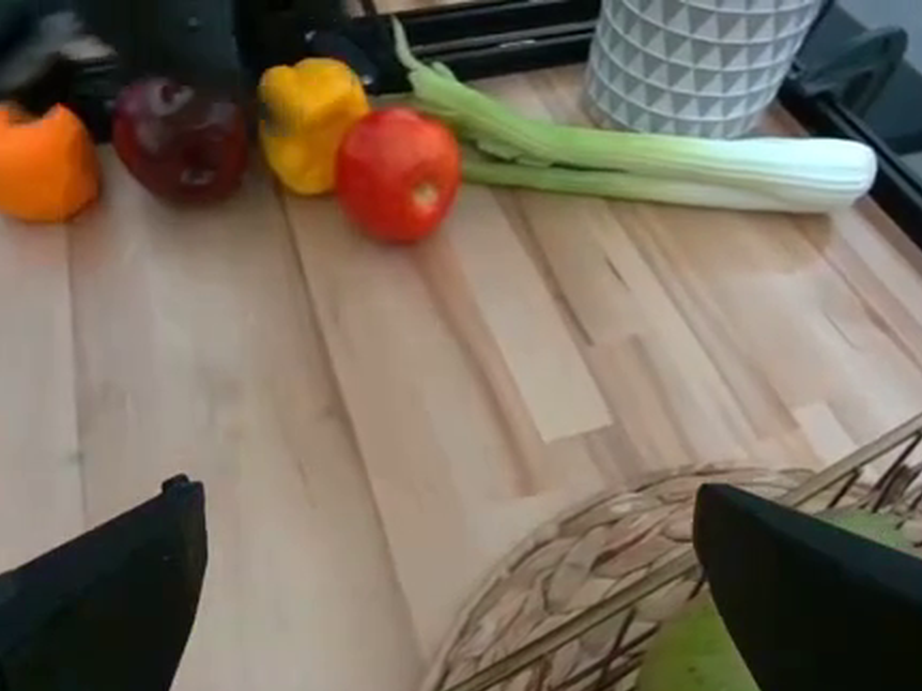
After turning the image a quarter turn counterclockwise, would the red fruit at (398, 172) sit below or above the dark red apple?
Answer: above
For an arm entering from the right edge of the camera's view, which of the red fruit at (398, 172) or the dark red apple is first in line?
Answer: the red fruit
